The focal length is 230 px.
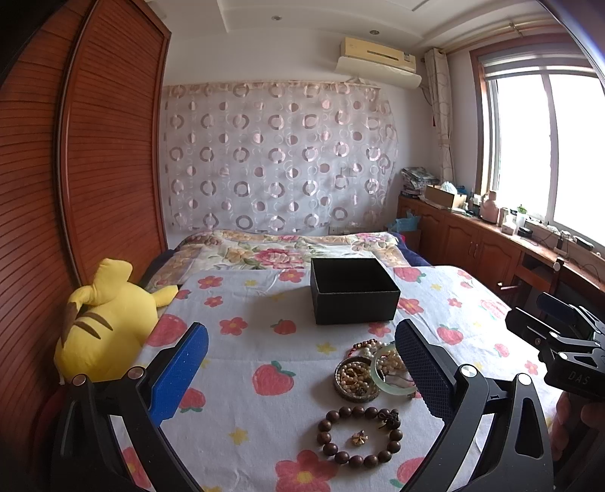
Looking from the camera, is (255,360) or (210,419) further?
(255,360)

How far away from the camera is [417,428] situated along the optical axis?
0.17 meters

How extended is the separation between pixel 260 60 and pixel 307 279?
7.285ft

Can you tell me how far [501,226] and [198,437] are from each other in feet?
6.30

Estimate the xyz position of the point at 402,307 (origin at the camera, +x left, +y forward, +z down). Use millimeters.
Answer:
(-178, 380, 88)

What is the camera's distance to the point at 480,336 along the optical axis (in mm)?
287

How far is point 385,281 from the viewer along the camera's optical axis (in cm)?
37.8

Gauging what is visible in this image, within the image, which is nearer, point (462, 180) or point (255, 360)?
point (255, 360)

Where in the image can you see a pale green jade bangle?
(390, 380)

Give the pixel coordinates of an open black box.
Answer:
(354, 290)

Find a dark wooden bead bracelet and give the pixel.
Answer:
(359, 435)

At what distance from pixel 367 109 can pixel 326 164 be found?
2.345 feet

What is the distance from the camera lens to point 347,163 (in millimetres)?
2058

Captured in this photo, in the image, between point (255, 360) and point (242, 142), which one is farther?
point (242, 142)

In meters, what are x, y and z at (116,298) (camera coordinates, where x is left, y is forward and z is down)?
(0.509, 0.482, 0.111)

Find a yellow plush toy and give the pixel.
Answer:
[102,321]

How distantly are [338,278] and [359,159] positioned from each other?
1945mm

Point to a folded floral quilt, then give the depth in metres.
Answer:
[283, 250], 1.333 metres

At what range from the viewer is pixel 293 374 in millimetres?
252

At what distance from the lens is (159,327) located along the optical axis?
30.7 centimetres

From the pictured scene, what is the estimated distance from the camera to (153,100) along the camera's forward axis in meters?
0.84

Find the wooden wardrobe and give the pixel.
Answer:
(76,169)

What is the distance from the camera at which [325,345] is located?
30.0cm
